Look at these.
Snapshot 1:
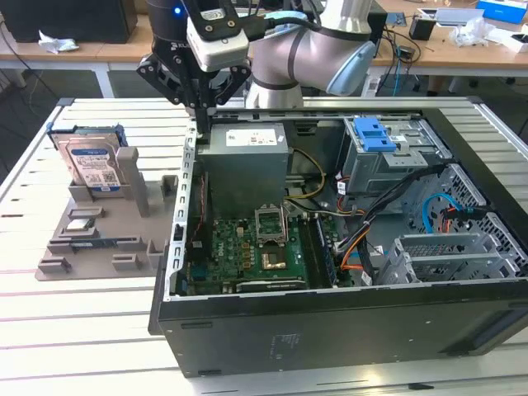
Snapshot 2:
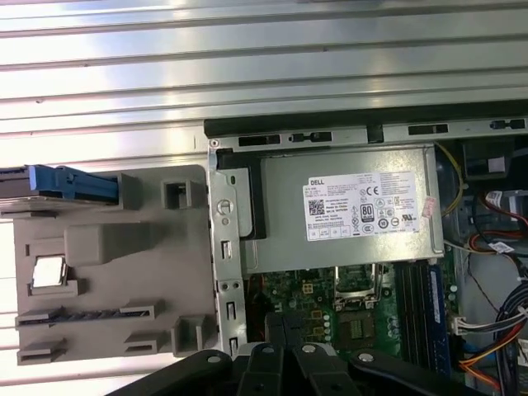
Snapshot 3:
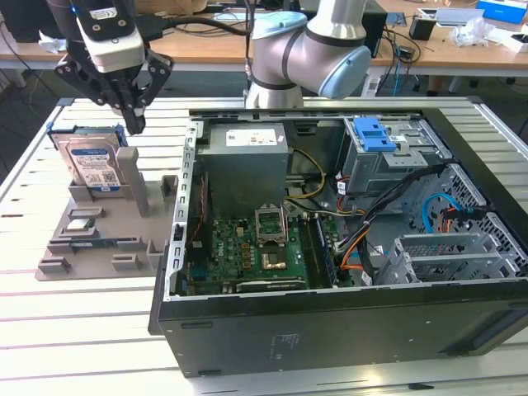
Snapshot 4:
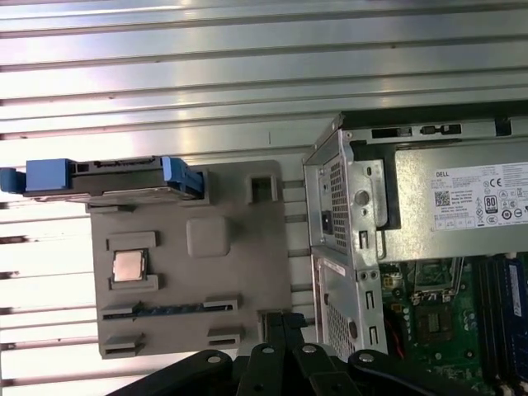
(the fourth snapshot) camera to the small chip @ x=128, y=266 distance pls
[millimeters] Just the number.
354

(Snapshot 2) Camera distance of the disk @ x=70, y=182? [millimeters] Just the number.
245

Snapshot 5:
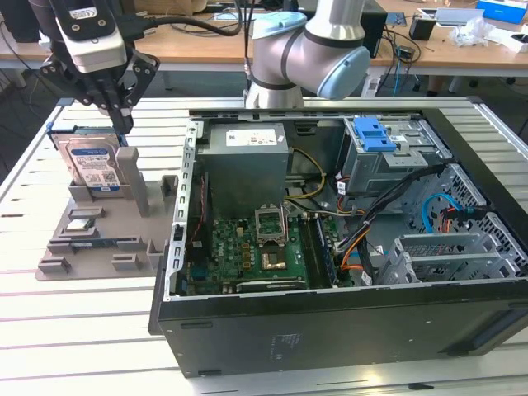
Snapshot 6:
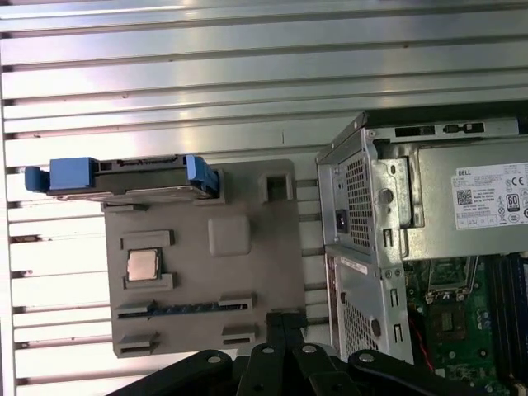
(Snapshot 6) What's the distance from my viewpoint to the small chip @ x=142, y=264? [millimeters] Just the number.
355

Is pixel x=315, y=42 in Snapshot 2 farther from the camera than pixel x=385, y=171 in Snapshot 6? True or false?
true

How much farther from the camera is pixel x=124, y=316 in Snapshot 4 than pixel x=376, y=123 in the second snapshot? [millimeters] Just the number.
127

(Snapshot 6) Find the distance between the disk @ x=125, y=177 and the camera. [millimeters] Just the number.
221

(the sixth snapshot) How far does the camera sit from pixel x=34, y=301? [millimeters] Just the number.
368

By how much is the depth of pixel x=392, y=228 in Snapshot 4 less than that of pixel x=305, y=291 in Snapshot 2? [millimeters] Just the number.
134

